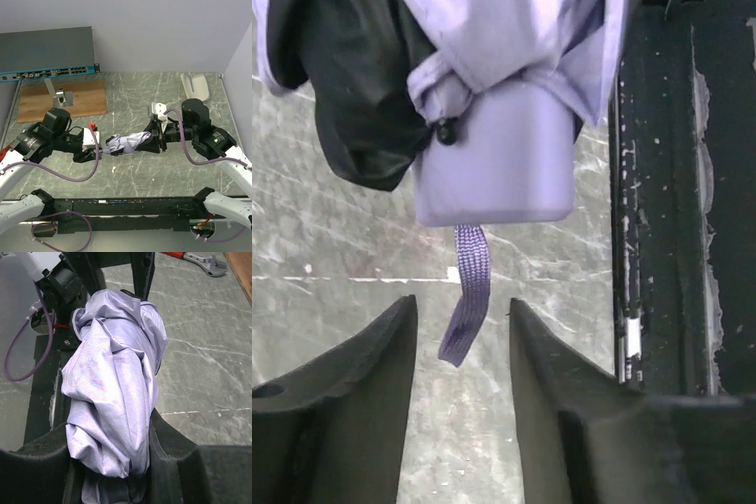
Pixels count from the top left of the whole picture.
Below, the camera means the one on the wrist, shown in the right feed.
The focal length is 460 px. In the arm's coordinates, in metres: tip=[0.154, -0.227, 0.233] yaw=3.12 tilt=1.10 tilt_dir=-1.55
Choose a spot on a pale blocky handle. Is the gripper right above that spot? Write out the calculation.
Pale blocky handle: pixel (494, 156)
Spot straight below the gripper: (499, 332)
Error right in the image ≈ 0.016 m
Error up in the image ≈ 0.018 m
Image right, in the arm's axes = (cos(yaw), sin(yaw)) = (cos(3.12), sin(3.12)) = (-1.000, 0.022)
Image up, in the arm's axes = (-sin(yaw), cos(yaw)) = (-0.022, -1.000)
Move = error right × image right + error up × image up = 0.016 × (-1.000, 0.022) + 0.018 × (-0.022, -1.000) = (-0.016, -0.018) m
New position = tip + move = (0.154, -0.227) + (-0.016, -0.018) = (0.138, -0.245) m
Length of the move = √((-0.016)² + (-0.018)²) = 0.024 m
Lined up (within 0.02 m)? 0.024 ≥ 0.02, so no
